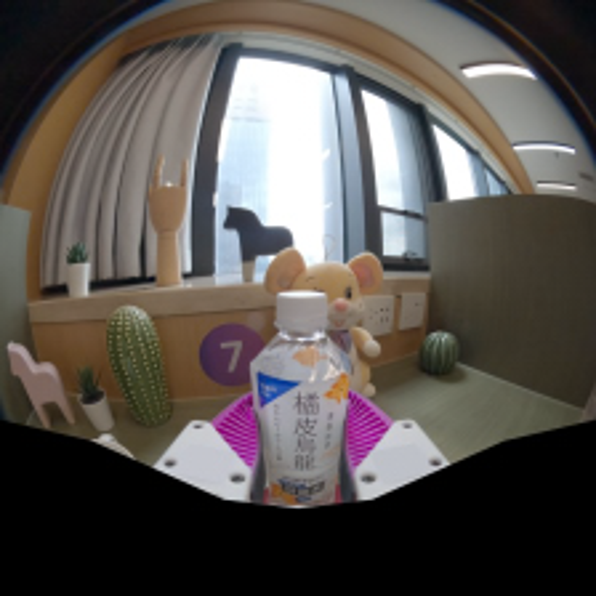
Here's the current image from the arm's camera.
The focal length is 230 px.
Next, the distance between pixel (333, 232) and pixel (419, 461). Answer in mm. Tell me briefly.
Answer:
The vector from pixel (333, 232) to pixel (419, 461) has a length of 1163 mm.
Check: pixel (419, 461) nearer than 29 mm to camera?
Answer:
No.
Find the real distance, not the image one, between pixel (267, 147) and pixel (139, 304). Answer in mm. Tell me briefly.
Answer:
The distance separating pixel (267, 147) and pixel (139, 304) is roughly 943 mm.
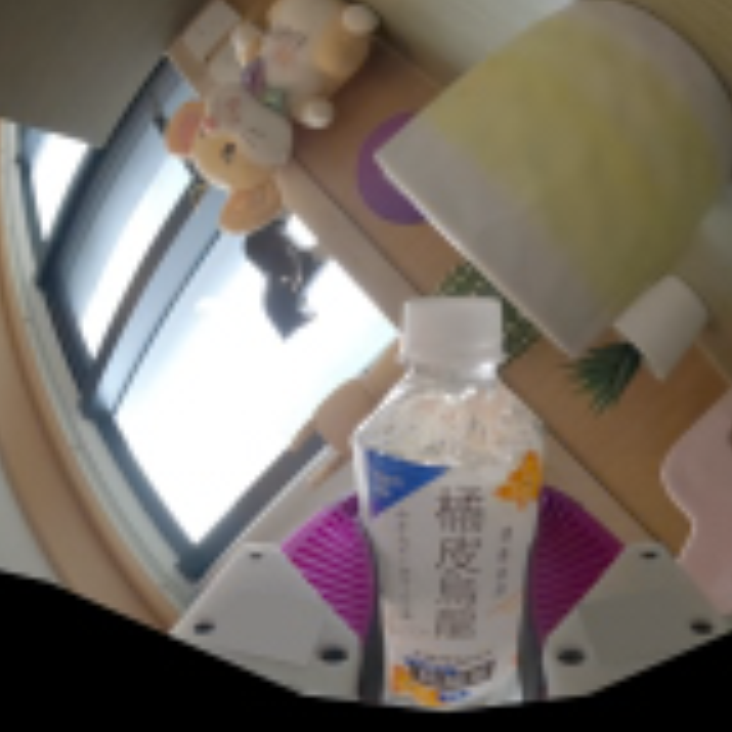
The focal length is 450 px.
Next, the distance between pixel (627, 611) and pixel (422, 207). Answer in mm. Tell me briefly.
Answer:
The vector from pixel (627, 611) to pixel (422, 207) has a length of 103 mm.
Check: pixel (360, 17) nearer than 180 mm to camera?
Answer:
No.
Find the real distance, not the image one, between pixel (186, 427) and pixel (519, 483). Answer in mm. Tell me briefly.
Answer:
The distance separating pixel (186, 427) and pixel (519, 483) is roughly 1506 mm.
